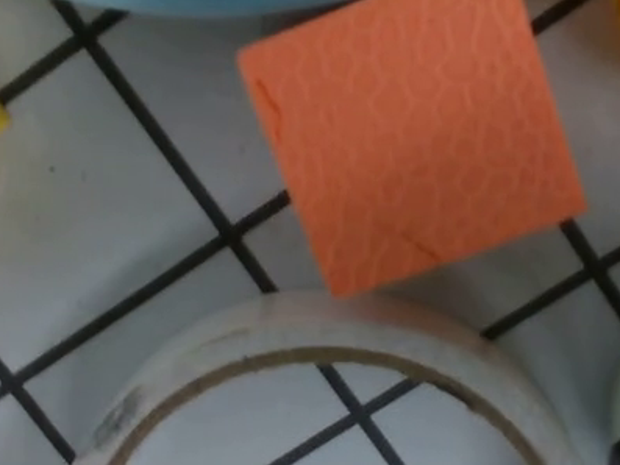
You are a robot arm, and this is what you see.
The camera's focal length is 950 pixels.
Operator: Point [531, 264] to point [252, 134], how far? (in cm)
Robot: 6.1 cm
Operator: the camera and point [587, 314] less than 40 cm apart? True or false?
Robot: true
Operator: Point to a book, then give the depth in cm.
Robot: not visible
